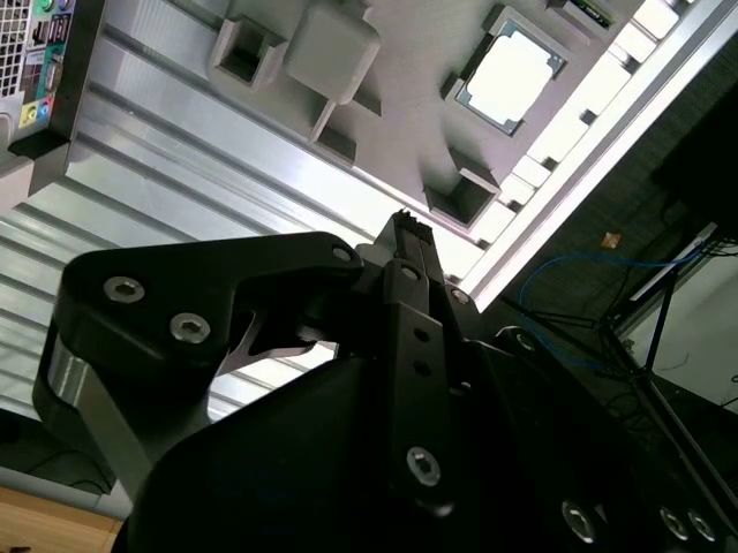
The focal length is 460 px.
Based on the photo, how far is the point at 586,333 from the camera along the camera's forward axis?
1.400 m

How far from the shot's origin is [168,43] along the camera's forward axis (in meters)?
0.294

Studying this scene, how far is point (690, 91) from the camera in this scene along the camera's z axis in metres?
1.078

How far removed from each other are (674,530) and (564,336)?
122.8cm

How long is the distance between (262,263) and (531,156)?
0.289 metres

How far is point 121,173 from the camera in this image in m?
0.341

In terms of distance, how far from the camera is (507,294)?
139.9cm

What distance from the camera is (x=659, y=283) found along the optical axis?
1118 millimetres

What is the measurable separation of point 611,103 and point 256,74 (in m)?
0.239

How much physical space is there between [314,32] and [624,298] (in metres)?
1.354

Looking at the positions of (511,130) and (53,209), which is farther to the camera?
(53,209)

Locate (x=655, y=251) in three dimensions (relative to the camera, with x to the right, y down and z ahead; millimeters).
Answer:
(833, -65, 1310)

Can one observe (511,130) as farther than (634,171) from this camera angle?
No

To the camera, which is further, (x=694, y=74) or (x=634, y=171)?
(x=634, y=171)

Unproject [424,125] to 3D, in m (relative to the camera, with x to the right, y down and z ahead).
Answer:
(0.039, -0.103, 0.316)

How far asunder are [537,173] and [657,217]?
1.136 m

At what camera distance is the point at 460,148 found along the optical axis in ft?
1.064

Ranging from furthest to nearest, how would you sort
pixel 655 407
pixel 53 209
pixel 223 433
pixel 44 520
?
pixel 655 407 → pixel 44 520 → pixel 53 209 → pixel 223 433

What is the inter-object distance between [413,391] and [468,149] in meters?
0.276

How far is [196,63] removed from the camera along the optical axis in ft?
0.988

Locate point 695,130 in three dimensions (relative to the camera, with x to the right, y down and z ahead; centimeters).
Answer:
(82.1, -35.9, 112.9)

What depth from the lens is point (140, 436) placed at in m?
0.068

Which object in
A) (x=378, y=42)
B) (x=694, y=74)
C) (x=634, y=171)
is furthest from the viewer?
(x=634, y=171)
